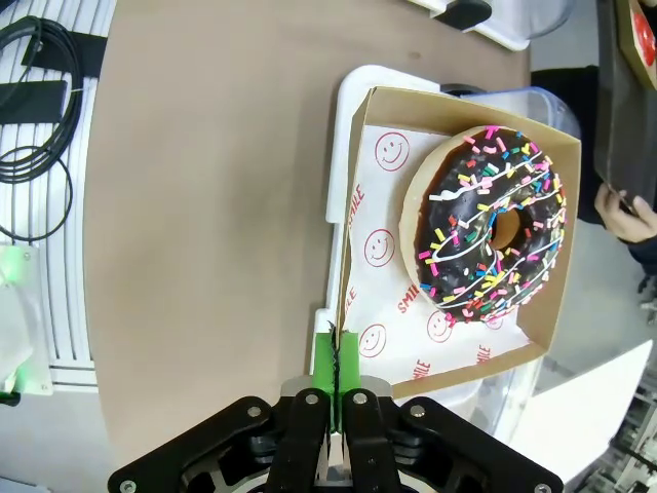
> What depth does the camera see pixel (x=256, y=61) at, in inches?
13.6 in
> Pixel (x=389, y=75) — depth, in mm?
378 mm
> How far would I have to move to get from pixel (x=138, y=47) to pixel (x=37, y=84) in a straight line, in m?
0.209 m
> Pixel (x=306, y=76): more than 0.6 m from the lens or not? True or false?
false
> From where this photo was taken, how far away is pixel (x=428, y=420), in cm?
8.9 cm
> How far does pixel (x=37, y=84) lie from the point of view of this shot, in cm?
35.0 cm
